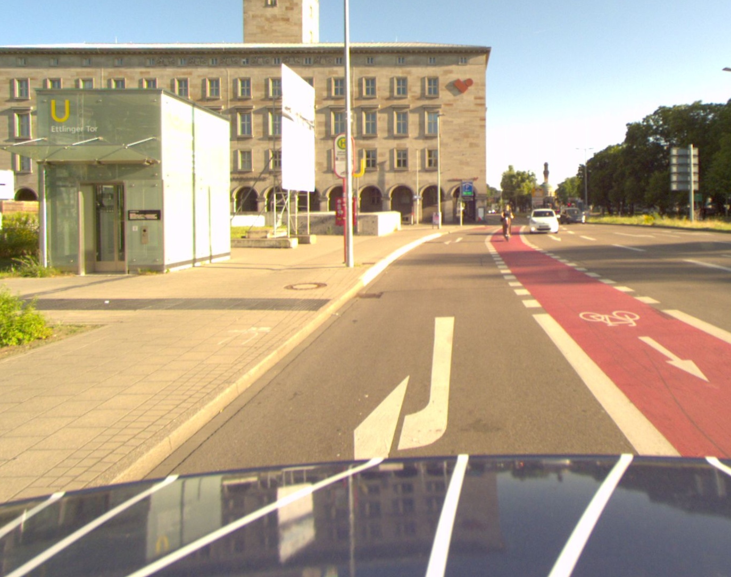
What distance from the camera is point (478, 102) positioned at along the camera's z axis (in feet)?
169

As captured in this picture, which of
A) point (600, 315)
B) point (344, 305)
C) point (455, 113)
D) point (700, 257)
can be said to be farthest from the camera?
point (455, 113)

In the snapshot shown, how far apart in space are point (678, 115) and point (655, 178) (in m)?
10.4

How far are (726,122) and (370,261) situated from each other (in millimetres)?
70273

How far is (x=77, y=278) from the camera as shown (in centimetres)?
1268

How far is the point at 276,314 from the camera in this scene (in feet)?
26.5

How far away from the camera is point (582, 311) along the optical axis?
24.0ft

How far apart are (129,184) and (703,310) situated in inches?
474

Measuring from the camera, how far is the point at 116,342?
691cm

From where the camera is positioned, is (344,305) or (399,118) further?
(399,118)

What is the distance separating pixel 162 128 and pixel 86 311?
5016 mm

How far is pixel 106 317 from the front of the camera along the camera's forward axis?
27.1ft

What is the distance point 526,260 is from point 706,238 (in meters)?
10.7

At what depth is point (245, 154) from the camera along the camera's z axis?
5829 centimetres

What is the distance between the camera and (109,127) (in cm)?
1194

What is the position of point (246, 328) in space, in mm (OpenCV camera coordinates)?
(-1528, 491, 7278)

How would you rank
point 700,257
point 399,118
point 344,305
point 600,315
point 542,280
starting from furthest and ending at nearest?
point 399,118 > point 700,257 > point 542,280 > point 344,305 > point 600,315

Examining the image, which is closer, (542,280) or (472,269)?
(542,280)

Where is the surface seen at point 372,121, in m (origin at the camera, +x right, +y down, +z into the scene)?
(1.02, -19.14, 54.45)

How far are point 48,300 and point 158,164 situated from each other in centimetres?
372

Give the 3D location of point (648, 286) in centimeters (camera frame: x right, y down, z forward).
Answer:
(575, 2, 898)

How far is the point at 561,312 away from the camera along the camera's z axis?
23.9ft

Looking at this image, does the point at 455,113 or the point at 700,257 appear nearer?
the point at 700,257
